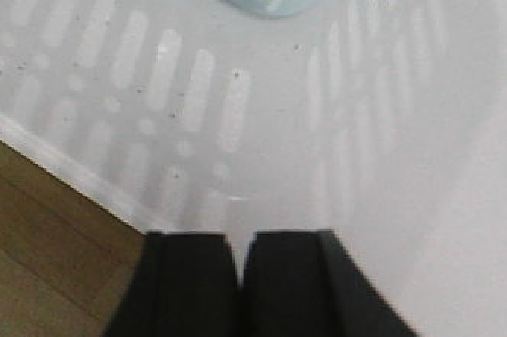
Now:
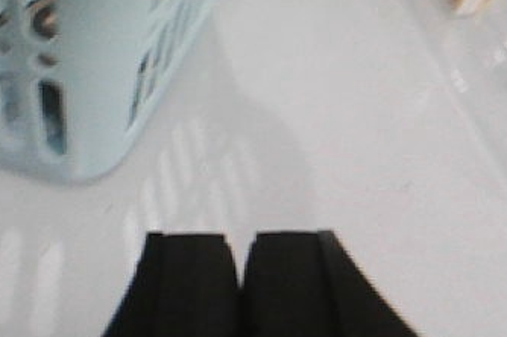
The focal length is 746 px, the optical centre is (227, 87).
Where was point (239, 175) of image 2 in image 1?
[425, 33]
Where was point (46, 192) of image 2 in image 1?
[238, 18]
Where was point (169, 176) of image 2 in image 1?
[356, 23]
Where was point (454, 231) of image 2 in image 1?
out of view
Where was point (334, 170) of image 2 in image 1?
out of view
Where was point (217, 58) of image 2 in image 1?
out of view
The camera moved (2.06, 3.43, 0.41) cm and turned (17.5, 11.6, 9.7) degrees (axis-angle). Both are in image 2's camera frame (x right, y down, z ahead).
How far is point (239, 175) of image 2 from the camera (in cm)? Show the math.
In image 1: (425, 33)
Lens distortion: small
Corrected for the turn = (425, 33) rotated by (-17.5, -11.6, -9.7) degrees = (279, 242)
Disparity in y = 242 - 175 = 67 px
Pixels from centre = 242 - 87 = 155 px
Depth = (focal length * move down - pixels from centre * move ahead) / disparity = (746 * 3.43 - 155 * 0.41) / 67 = (2558.78 - 63.55) / 67 = 2495.23 / 67 = 37.2 cm
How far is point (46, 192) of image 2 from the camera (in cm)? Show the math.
In image 1: (238, 18)
Lens distortion: small
Corrected for the turn = (238, 18) rotated by (-17.5, -11.6, -9.7) degrees = (91, 261)
Disparity in y = 261 - 192 = 69 px
Pixels from centre = 261 - 87 = 174 px
Depth = (focal length * move down - pixels from centre * move ahead) / disparity = (746 * 3.43 - 174 * 0.41) / 69 = (2558.78 - 71.34) / 69 = 2487.44 / 69 = 36.0 cm
